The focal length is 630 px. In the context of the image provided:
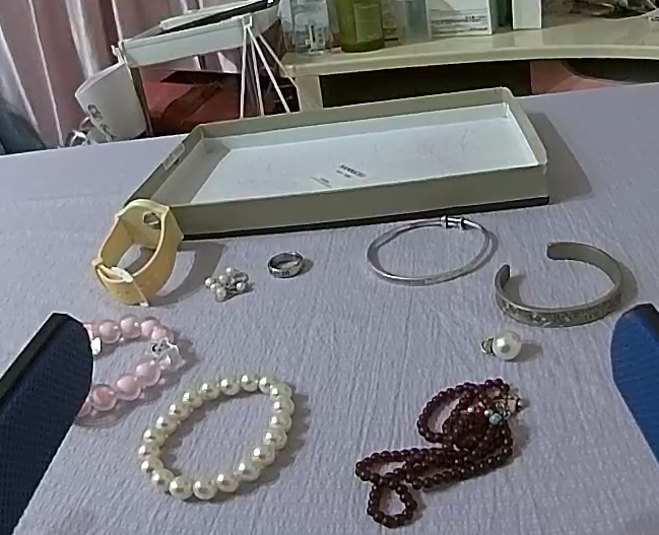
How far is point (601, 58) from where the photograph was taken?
2.758ft

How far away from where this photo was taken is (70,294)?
1.297ft

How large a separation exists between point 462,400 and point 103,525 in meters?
0.156

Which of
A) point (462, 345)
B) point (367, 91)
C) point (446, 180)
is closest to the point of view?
point (462, 345)

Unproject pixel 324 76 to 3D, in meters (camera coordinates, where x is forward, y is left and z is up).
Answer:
(0.924, 0.009, 0.290)

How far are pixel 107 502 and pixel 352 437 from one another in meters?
0.106

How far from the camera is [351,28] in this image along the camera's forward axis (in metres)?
0.924

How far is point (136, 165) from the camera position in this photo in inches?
23.84

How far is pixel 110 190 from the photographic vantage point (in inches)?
21.84

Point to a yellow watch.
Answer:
[137, 254]

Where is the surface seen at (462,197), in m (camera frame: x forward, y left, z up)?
(0.398, -0.086, 0.044)

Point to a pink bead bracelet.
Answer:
(136, 380)

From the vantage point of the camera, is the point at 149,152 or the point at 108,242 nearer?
the point at 108,242

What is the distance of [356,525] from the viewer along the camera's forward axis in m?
0.216

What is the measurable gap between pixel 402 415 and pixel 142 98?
809mm

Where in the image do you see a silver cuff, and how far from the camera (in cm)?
(558, 289), 31.4 cm

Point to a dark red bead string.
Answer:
[442,447]

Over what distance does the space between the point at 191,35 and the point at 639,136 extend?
66.2 cm

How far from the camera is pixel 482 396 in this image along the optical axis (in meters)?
0.255

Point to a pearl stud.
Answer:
(503, 345)

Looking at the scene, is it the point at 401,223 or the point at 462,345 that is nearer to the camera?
the point at 462,345

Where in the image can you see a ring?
(286, 264)

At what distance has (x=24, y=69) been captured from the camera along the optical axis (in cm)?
128.4
